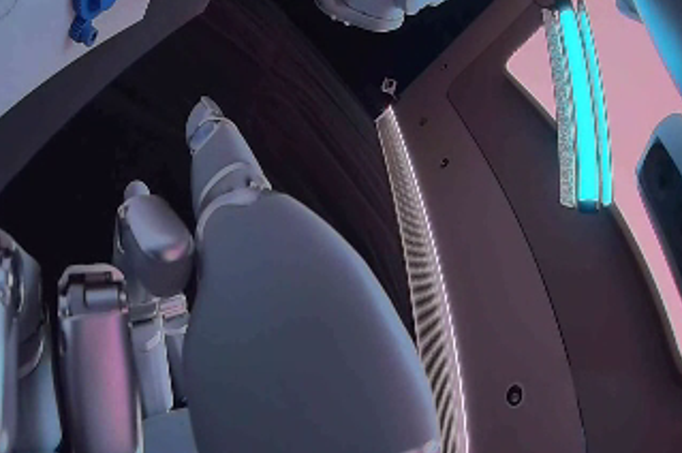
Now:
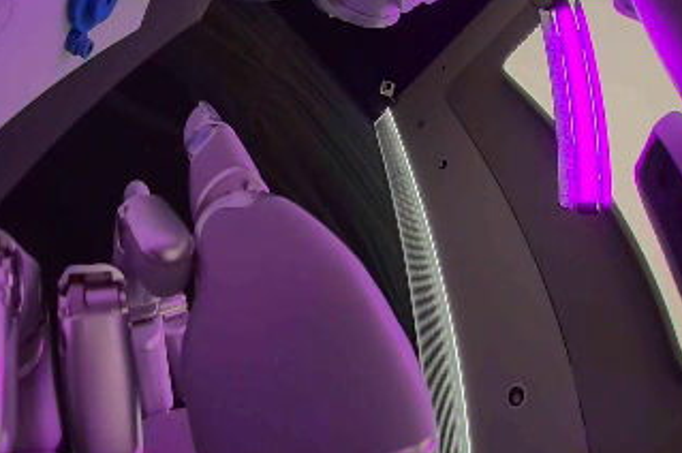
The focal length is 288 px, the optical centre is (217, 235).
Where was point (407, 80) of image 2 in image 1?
[409, 78]
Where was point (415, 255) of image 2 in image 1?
[415, 252]
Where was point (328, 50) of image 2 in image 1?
[330, 46]
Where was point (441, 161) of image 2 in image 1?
[442, 159]
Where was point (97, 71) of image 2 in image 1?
[101, 60]
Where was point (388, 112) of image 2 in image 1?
[389, 109]
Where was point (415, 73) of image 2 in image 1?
[417, 71]
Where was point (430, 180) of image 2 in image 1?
[431, 179]
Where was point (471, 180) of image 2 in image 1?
[472, 179]
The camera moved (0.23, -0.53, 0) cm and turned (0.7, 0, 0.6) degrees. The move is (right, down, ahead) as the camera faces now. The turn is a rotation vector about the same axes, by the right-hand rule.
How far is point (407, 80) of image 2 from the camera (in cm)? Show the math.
Match in image 1: (409, 78)
Lens distortion: too large to triangulate
Depth by eye ≈ 223.8 cm
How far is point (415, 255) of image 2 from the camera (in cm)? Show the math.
Match in image 1: (415, 252)
Lens distortion: too large to triangulate
Depth by eye ≈ 162.8 cm
